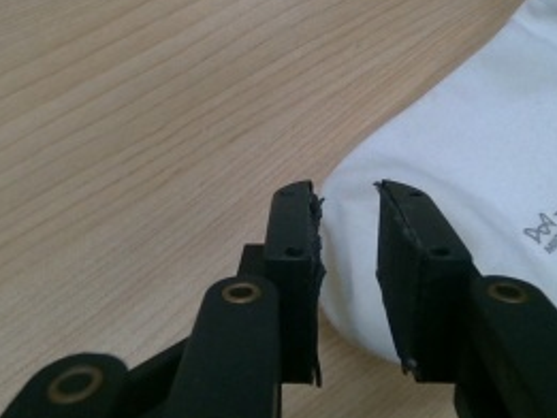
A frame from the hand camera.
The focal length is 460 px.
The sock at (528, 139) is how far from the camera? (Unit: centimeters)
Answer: about 16.1 cm
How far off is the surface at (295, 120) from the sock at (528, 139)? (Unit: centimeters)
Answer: about 8.4 cm
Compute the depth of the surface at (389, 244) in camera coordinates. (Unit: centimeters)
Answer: about 9.2 cm
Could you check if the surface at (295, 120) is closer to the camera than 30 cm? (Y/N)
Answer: Y
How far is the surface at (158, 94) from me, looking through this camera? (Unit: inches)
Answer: about 6.8 in
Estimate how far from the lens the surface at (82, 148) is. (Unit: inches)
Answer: about 6.5 in
